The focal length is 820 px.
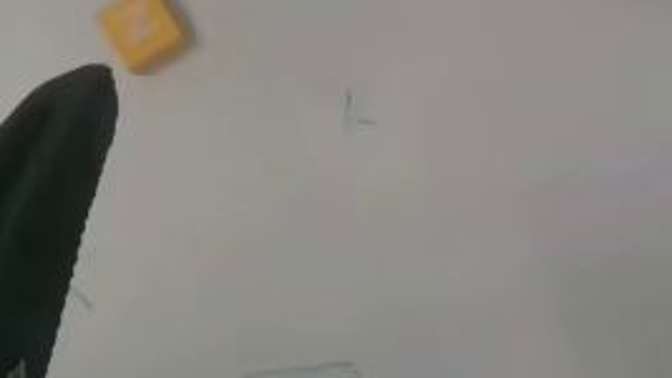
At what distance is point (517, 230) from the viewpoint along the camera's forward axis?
0.364 meters

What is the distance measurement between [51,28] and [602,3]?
254mm

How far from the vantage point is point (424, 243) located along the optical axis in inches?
14.42

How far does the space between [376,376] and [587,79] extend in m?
0.163

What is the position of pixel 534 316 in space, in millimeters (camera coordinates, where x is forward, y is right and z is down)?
(363, 88, 55)

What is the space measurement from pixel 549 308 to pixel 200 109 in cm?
18.0

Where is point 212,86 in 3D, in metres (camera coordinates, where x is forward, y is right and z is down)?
(0.373, -0.056, -0.047)

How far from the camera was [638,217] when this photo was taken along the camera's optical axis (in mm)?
362

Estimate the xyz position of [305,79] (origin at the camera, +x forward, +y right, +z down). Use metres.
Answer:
(0.371, -0.013, -0.050)

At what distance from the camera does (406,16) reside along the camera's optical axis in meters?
0.370

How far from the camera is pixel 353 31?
14.62 inches

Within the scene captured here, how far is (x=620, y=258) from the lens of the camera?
0.362 meters

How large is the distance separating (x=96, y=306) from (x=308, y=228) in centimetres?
10.1

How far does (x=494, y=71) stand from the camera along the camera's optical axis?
0.368 meters

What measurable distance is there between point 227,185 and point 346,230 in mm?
57

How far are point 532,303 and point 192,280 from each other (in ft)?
0.496

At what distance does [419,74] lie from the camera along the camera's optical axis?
36.9 cm

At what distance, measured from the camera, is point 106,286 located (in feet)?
1.220
